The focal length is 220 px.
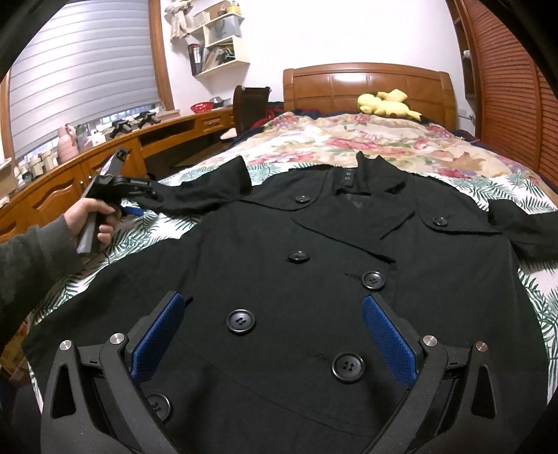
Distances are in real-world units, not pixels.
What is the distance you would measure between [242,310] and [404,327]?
0.438 ft

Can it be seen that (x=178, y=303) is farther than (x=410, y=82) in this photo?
No

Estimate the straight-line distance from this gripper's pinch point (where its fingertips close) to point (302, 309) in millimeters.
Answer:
57

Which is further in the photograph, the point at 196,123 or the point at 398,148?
the point at 196,123

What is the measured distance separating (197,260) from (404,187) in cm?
35.9

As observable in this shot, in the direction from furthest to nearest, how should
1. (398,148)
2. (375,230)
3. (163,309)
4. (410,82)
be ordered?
1. (410,82)
2. (398,148)
3. (375,230)
4. (163,309)

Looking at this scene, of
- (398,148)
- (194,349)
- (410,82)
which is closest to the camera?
(194,349)

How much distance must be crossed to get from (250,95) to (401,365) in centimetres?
147.6

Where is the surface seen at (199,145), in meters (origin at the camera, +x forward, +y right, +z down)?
(1.531, -0.584, -0.680)

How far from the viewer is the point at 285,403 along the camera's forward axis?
0.331ft

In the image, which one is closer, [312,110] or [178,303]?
[178,303]

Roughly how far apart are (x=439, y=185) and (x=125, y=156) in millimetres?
608

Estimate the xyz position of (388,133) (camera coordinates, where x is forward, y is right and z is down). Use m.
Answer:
(0.985, 0.646, -0.550)

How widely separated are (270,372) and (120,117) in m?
1.92

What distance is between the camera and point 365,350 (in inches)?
4.92

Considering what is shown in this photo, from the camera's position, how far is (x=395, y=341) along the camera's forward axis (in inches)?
2.77

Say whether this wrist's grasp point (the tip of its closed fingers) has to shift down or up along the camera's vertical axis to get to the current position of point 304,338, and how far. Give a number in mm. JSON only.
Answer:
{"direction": "down", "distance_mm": 43}

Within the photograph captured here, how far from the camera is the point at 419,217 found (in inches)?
10.25

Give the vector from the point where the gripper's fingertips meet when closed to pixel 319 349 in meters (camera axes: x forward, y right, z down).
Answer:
(0.005, 0.032, 0.047)

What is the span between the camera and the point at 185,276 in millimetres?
216

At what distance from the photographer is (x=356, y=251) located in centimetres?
22.8

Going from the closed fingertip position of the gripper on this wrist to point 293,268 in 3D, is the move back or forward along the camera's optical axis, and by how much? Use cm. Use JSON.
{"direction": "forward", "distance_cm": 9.2}

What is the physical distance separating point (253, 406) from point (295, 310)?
0.289 ft

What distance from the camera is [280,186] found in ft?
1.30

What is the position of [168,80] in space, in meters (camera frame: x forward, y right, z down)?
(1.424, -0.949, -1.375)

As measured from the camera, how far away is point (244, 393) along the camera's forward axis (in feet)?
0.36

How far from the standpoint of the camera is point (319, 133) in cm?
104.1
